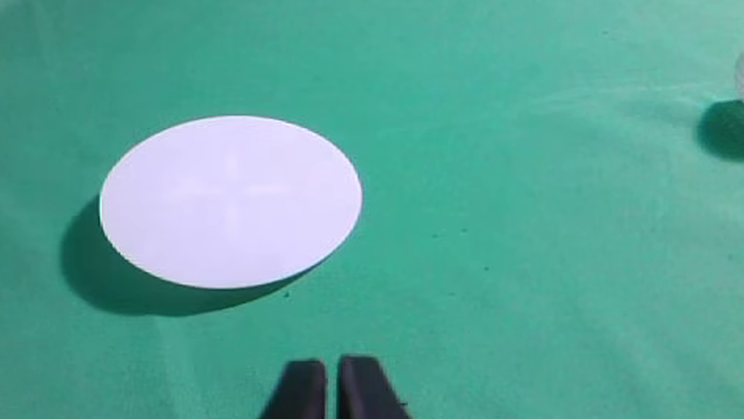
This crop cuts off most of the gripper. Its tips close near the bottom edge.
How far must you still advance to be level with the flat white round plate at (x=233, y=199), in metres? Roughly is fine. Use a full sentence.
Depth-wise, along the approach, the flat white round plate at (x=233, y=199) lies in front of the fingers by 0.23 metres.

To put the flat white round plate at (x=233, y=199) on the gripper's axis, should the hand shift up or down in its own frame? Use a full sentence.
For pointing at the flat white round plate at (x=233, y=199), the required vertical shift in the gripper frame is down.

